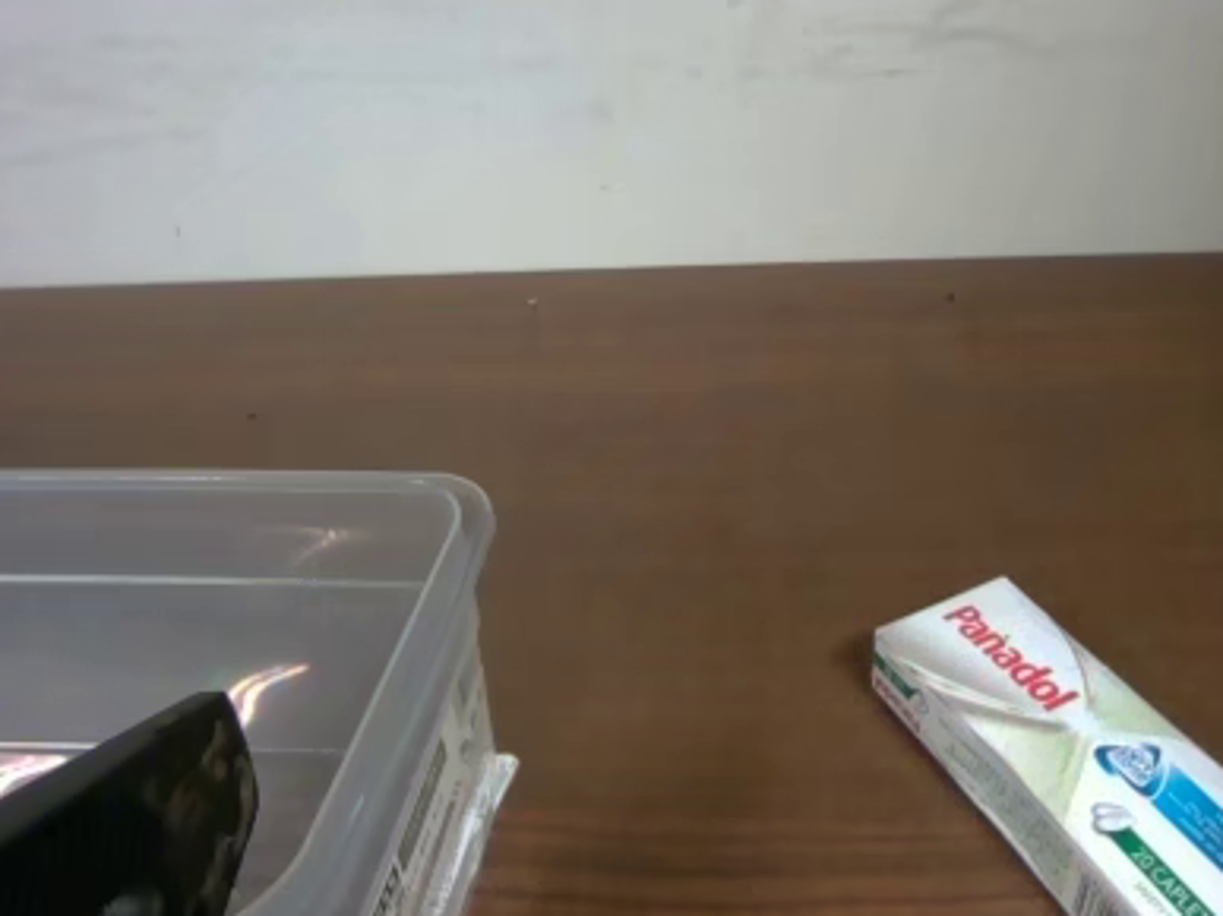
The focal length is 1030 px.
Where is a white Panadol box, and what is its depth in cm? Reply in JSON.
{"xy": [1164, 854], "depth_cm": 23.7}
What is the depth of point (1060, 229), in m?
0.62
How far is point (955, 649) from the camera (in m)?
0.30
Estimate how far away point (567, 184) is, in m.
0.61
